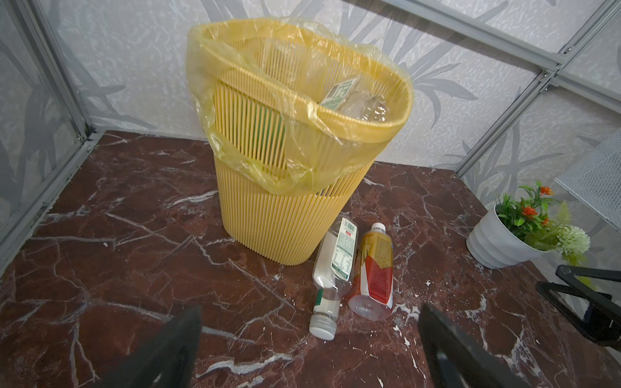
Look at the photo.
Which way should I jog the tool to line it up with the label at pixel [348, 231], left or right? Right
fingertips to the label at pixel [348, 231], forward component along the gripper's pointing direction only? 0.284 m
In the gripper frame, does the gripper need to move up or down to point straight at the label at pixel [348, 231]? Down
